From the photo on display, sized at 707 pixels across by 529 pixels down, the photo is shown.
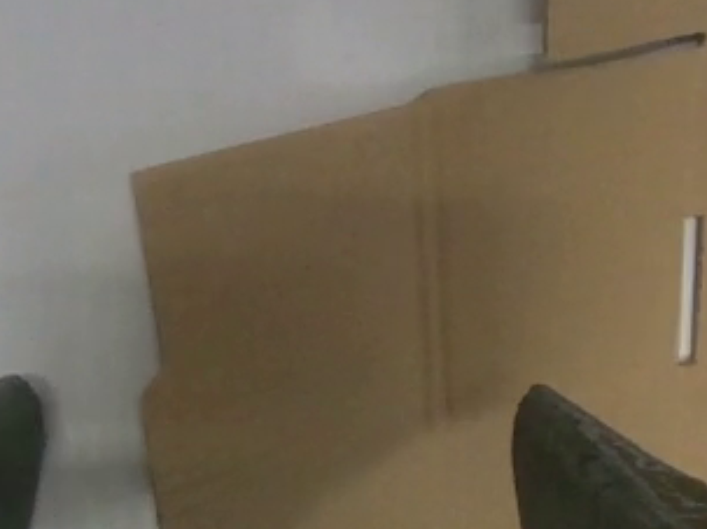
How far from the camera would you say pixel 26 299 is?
0.14 m

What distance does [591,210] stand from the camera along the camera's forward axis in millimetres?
178

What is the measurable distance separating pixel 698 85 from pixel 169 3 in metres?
0.09

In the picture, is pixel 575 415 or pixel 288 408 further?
pixel 288 408

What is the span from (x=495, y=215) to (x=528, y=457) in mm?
47

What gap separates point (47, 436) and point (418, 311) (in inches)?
2.47

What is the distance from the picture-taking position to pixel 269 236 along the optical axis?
15.5 centimetres

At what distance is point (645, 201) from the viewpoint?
18.1 cm

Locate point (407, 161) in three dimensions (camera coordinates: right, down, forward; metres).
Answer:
(0.008, -0.016, 0.161)

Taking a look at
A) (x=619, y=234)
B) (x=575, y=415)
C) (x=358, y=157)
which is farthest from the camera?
(x=619, y=234)

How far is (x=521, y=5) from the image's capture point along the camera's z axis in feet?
0.53

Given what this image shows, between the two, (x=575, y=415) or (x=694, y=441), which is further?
(x=694, y=441)

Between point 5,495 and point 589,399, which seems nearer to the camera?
point 5,495

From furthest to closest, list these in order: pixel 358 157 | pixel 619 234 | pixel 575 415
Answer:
pixel 619 234, pixel 358 157, pixel 575 415

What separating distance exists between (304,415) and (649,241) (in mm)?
70

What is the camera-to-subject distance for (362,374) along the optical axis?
0.17 metres

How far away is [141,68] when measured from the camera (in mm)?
142

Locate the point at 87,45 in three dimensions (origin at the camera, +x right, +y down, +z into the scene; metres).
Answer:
(-0.037, -0.030, 0.139)

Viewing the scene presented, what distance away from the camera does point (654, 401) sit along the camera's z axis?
0.637 feet

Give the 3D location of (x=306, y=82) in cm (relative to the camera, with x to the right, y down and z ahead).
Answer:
(-0.7, -2.7, 15.2)

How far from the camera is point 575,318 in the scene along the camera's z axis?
0.597ft

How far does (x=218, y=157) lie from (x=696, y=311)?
9.8 cm

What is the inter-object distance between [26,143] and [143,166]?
17mm
